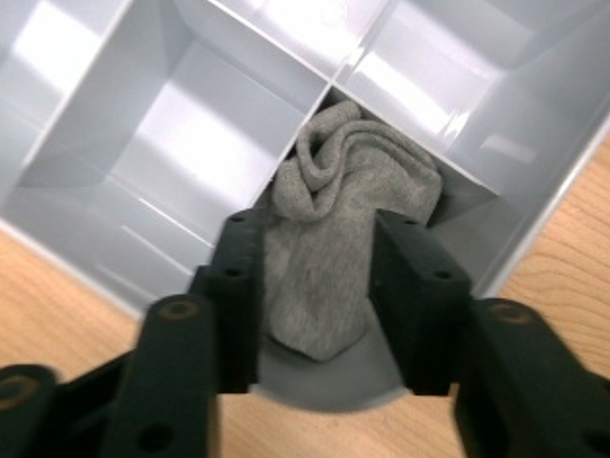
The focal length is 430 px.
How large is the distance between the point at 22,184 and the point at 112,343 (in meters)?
0.087

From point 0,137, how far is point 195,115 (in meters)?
0.071

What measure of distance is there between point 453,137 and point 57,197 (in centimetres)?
15.1

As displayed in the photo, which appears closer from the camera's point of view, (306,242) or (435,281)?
(435,281)

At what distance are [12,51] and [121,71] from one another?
0.233 ft

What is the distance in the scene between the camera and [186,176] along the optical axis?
6.89 inches

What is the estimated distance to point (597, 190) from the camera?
0.186 m

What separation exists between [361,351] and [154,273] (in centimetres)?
6.7

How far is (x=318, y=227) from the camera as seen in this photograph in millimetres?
134

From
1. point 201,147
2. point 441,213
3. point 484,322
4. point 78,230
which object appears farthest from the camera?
point 201,147

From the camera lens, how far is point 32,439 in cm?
4.6

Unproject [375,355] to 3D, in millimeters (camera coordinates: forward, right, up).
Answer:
(122, 20, -36)

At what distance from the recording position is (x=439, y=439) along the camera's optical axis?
0.189 m

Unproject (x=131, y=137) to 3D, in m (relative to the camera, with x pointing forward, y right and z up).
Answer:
(0.173, -0.072, 0.038)

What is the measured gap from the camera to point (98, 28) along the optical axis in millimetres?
169

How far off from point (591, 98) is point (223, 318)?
0.109 m

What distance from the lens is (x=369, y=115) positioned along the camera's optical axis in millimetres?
129

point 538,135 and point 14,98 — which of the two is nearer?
point 538,135

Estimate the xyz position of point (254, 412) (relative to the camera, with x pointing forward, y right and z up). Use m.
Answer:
(0.185, -0.022, -0.081)

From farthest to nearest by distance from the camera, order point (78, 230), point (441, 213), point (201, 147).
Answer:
point (201, 147), point (441, 213), point (78, 230)

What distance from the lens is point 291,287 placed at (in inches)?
5.43

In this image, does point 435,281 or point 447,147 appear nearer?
point 435,281

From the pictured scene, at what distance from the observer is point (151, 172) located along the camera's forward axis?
0.572 ft
